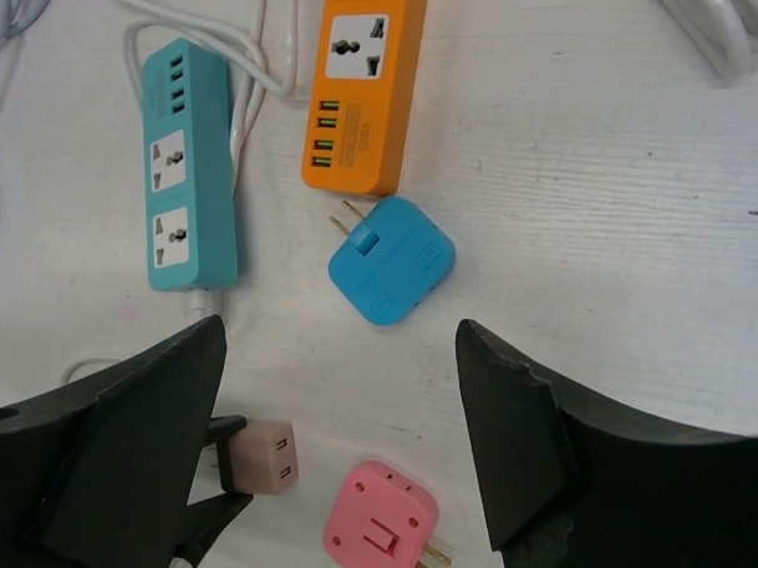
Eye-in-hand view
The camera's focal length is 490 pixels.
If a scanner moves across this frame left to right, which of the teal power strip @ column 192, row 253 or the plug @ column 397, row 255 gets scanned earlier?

the teal power strip

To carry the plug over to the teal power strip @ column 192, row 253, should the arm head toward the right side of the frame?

no

